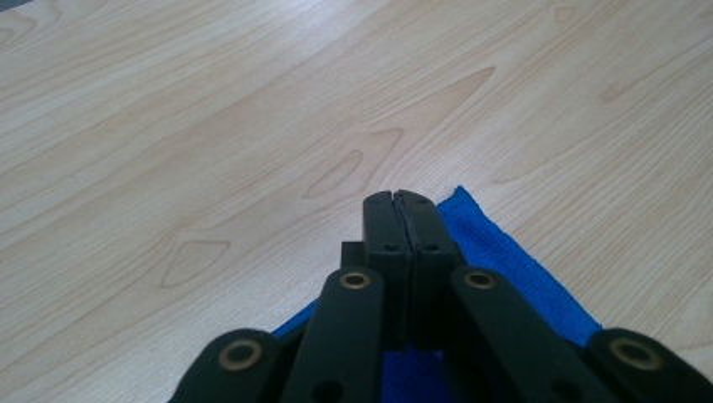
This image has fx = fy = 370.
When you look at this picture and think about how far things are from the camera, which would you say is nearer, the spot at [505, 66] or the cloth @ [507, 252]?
the cloth @ [507, 252]
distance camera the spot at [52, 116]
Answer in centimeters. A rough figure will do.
17 cm
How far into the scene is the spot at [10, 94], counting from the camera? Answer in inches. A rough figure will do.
7 in
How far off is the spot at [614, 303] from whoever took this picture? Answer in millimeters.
157 mm
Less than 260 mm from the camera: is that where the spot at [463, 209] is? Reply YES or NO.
YES
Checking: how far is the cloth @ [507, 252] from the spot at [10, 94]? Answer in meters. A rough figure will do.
0.25 m
